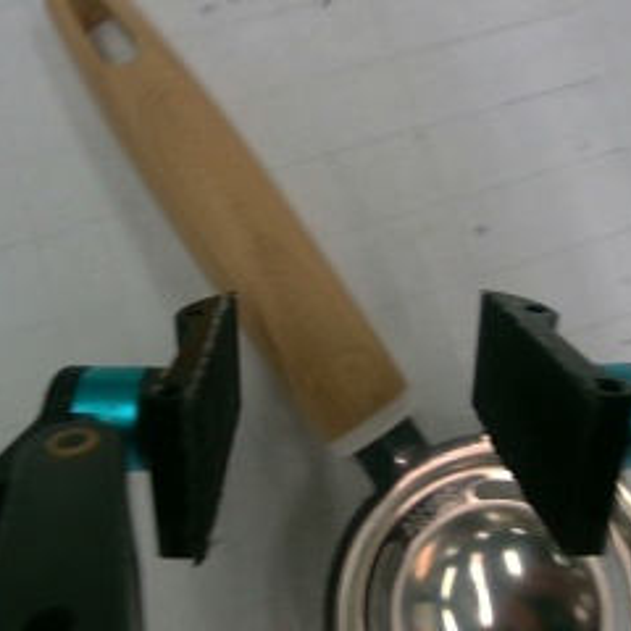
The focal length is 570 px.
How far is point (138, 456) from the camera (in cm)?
7.2
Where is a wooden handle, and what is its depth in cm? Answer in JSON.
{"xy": [224, 203], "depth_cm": 11.5}
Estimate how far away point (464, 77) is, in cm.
14.0
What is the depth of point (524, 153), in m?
0.138
